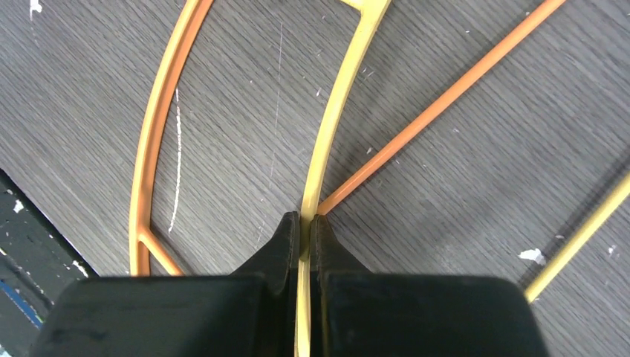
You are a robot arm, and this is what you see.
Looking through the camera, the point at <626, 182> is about 12.2 cm away.
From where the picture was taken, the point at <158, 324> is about 3.1 cm away.
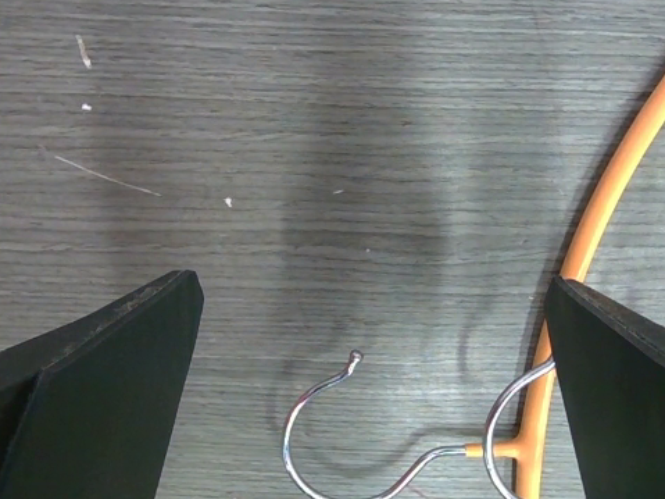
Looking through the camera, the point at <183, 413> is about 21.8 cm away.
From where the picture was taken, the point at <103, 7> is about 19.5 cm away.
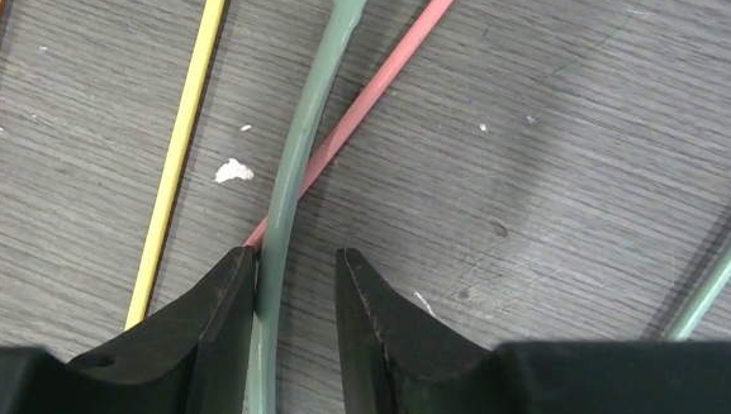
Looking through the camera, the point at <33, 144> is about 14.7 cm away.
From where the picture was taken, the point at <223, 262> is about 12.8 cm away.
